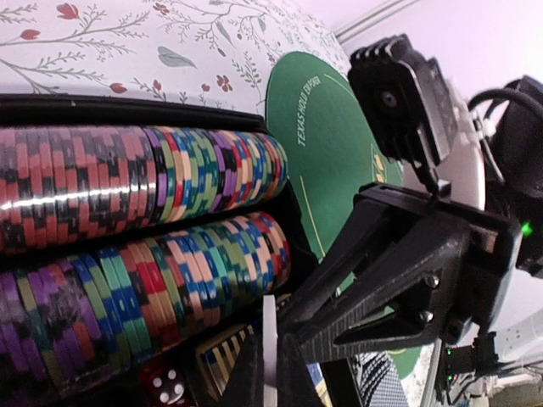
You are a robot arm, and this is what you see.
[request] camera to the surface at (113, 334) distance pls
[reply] 6.7 centimetres
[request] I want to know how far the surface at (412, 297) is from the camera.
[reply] 12.0 centimetres
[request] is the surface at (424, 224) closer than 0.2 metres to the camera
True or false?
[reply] true
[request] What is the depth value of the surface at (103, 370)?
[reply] 6.3 centimetres
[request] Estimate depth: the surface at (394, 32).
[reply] 57.6 centimetres
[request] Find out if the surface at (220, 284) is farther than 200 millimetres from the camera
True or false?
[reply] false
